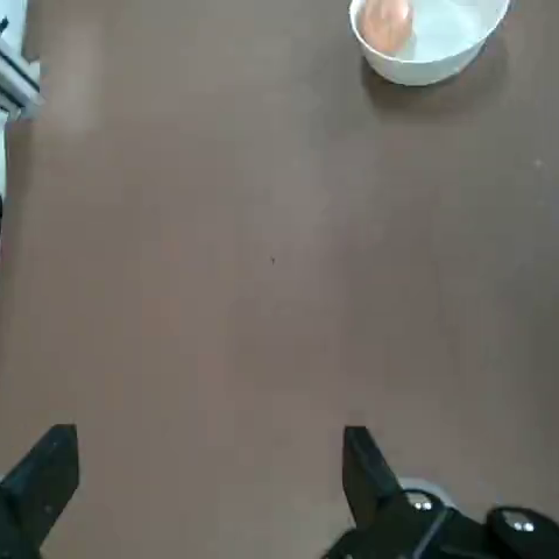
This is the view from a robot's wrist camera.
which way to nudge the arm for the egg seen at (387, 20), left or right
right

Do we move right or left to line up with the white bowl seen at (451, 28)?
right

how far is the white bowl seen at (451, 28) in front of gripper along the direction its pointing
about 27.5 cm

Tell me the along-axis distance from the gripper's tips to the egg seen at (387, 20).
about 27.1 cm

